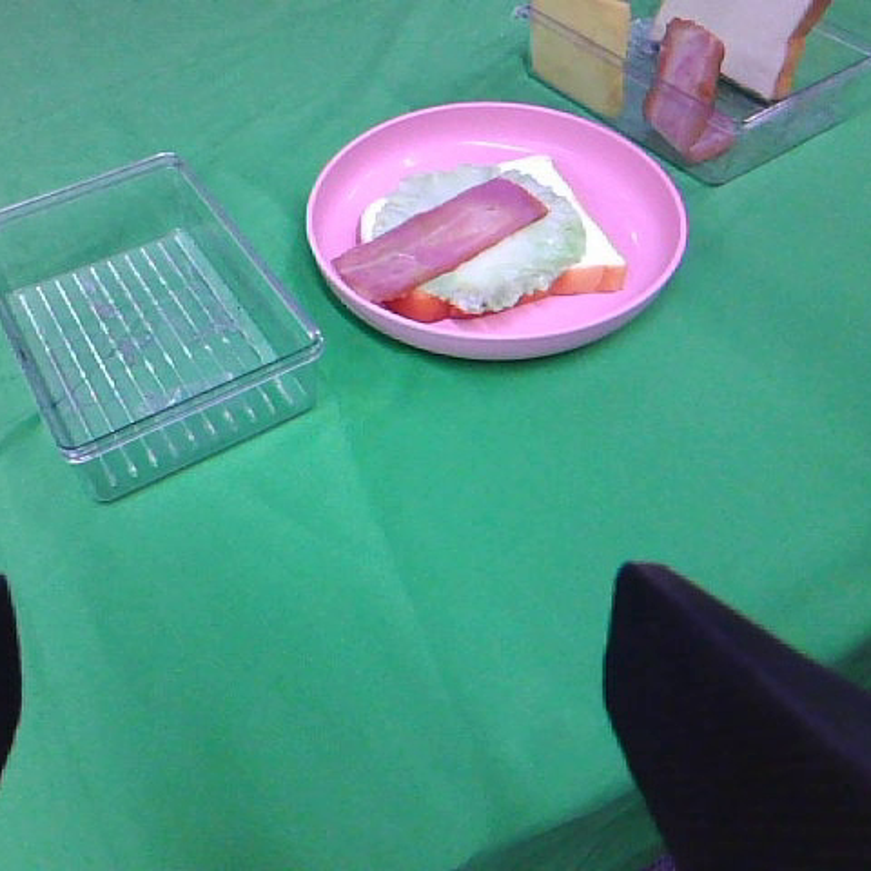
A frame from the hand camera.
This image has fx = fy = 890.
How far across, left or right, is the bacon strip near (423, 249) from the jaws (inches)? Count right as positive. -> 2.7
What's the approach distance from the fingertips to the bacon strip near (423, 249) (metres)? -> 0.387
